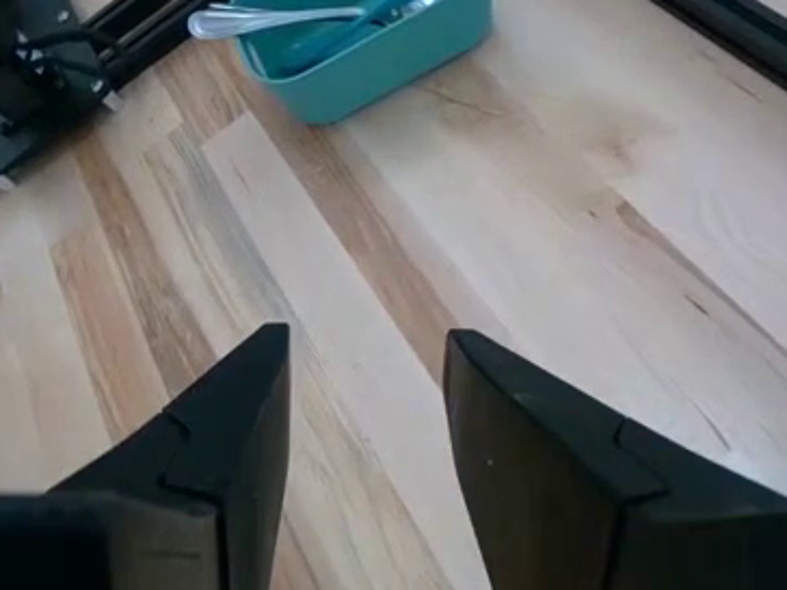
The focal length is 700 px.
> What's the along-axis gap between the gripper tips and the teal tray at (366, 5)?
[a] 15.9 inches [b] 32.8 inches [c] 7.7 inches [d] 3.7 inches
[a]
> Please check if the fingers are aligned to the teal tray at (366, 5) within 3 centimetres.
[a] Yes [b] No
[b]
